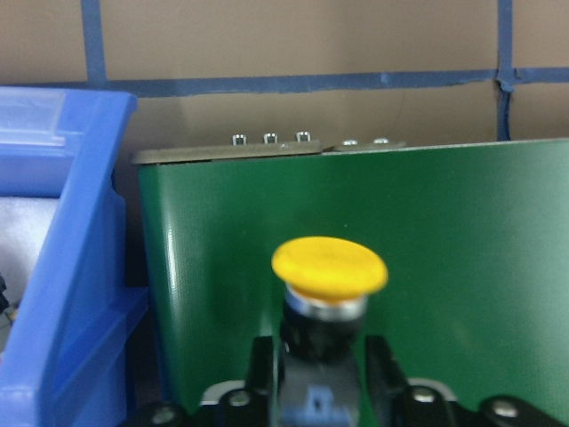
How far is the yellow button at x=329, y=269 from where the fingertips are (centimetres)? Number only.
4.2
